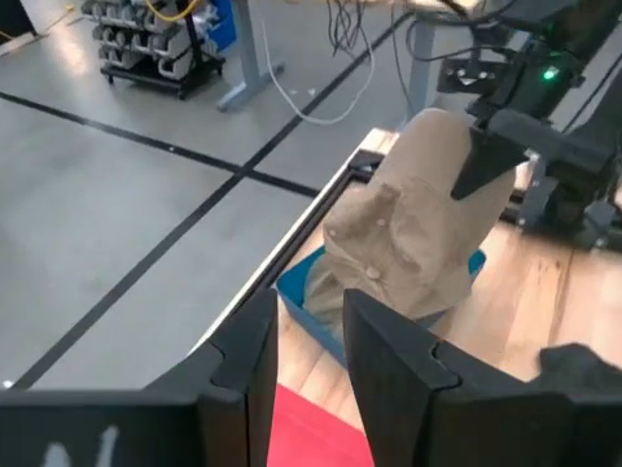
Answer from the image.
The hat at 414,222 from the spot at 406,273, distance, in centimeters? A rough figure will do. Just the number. 6
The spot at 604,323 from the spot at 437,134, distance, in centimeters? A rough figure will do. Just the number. 38
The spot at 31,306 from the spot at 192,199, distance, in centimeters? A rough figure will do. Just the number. 94
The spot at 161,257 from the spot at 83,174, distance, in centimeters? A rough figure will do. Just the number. 101
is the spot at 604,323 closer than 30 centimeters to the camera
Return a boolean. false
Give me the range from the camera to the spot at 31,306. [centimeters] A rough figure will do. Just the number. 175
